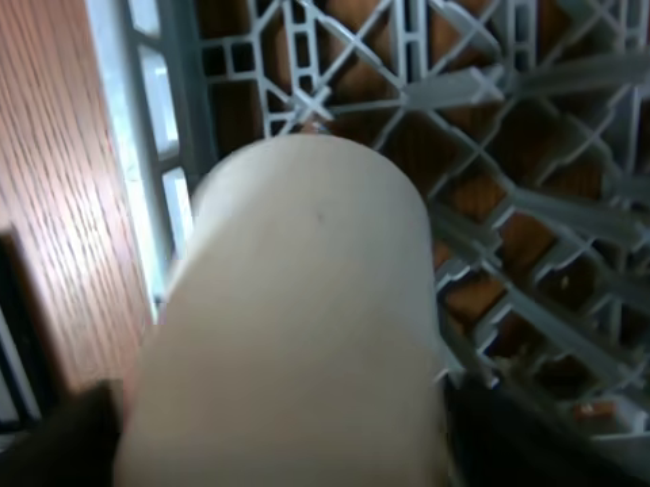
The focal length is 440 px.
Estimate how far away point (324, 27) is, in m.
0.196
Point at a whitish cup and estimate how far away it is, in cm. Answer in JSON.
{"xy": [302, 311], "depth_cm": 7.3}
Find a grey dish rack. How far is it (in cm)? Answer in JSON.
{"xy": [546, 203], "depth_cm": 21.2}
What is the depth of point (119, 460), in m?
0.069
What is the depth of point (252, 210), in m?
0.087
